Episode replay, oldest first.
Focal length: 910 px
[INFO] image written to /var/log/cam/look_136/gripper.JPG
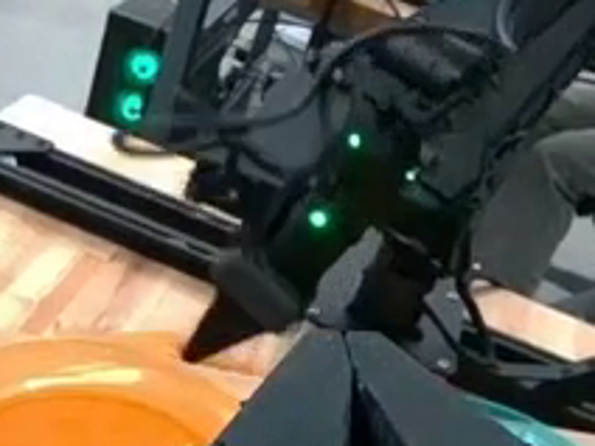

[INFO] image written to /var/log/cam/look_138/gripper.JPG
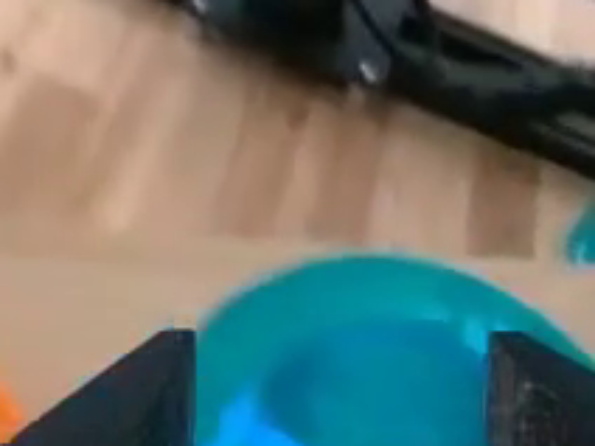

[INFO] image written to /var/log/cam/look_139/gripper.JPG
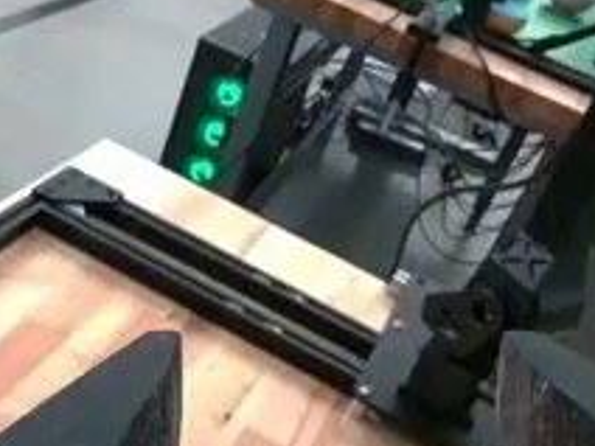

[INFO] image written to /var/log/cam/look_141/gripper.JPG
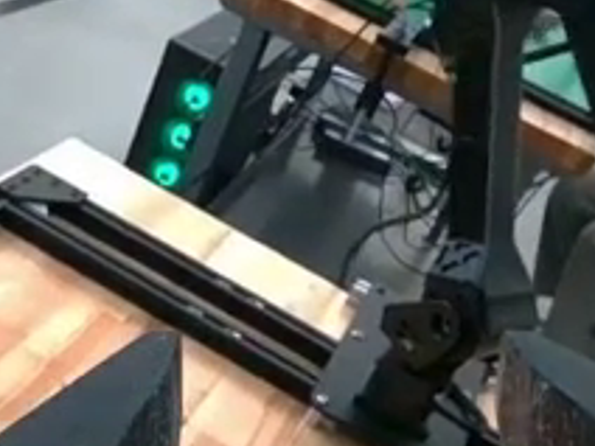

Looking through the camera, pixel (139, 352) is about 0.10 m away.
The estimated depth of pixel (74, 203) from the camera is 0.81 m.
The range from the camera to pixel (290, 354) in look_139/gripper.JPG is 0.75 m.
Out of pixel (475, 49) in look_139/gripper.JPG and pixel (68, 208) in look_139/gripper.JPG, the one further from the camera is pixel (475, 49) in look_139/gripper.JPG.
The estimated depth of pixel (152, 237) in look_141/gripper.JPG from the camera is 0.82 m.
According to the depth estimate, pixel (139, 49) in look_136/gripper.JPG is 2.34 m from the camera.
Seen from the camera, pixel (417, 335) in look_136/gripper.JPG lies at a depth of 0.73 m.
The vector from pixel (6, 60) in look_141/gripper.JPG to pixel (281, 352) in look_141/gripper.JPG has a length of 2.52 m.
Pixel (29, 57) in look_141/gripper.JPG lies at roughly 3.08 m from the camera.
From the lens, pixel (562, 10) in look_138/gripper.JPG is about 0.65 m away.
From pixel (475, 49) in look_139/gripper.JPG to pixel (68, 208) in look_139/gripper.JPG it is 1.12 m.
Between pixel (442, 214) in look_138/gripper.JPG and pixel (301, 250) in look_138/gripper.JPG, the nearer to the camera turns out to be pixel (301, 250) in look_138/gripper.JPG.
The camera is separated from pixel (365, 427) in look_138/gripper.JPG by 0.25 m.
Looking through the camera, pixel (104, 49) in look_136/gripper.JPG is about 2.39 m away.
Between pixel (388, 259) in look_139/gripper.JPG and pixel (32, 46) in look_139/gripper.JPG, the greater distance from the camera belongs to pixel (32, 46) in look_139/gripper.JPG.
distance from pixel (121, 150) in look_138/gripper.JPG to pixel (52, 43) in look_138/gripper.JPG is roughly 0.08 m
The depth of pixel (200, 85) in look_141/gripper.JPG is 2.37 m.
